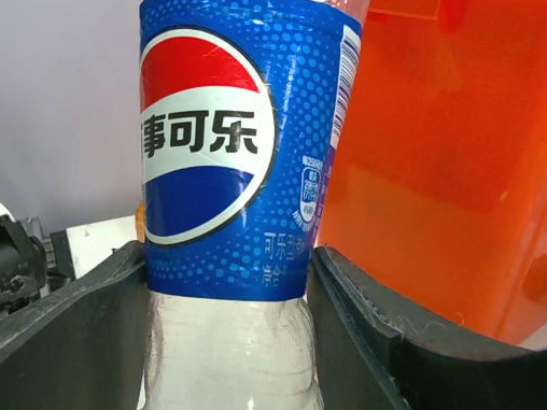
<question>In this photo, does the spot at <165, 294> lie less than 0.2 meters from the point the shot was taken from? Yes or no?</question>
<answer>yes</answer>
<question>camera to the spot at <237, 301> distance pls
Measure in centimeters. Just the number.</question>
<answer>11.3</answer>
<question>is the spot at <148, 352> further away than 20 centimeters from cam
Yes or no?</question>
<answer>no</answer>
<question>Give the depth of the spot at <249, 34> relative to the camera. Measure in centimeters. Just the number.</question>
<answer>11.0</answer>
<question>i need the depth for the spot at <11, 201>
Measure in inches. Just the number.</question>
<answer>27.0</answer>
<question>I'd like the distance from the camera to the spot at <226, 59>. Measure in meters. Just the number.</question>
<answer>0.110</answer>
